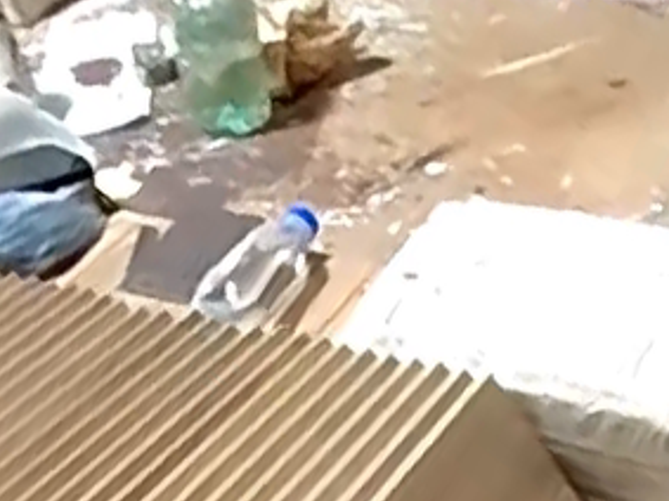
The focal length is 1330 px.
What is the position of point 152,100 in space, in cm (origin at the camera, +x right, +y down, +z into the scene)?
(-20.2, -16.7, 146.8)

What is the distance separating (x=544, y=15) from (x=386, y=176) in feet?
1.026

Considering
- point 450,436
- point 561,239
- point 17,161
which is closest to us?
point 450,436

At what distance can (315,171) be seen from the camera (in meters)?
1.272

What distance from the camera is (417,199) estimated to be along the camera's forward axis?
119.4 cm

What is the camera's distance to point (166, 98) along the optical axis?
1.467 metres

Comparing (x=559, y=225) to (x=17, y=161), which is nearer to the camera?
(x=559, y=225)

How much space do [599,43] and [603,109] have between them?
4.56 inches

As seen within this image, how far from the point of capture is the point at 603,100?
126.6cm

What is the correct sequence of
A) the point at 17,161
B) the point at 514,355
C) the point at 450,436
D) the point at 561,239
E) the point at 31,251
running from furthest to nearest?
the point at 17,161
the point at 31,251
the point at 561,239
the point at 514,355
the point at 450,436

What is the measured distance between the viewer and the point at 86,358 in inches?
36.49

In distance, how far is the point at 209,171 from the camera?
1.332 metres

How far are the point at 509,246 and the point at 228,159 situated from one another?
45.7 centimetres

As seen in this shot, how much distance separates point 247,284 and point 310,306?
0.068 metres

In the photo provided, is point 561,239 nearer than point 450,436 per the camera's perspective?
No

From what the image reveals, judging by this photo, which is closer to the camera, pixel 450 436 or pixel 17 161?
pixel 450 436

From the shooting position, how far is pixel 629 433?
2.612 ft

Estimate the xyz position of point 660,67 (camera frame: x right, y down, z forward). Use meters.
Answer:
(0.317, -0.178, 1.301)

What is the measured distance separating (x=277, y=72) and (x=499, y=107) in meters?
0.235

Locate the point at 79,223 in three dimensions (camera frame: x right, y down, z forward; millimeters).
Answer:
(-220, -23, 1137)

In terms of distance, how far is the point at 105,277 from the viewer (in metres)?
1.112

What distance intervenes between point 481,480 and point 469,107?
62.7 cm

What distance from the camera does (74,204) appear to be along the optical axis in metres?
1.145
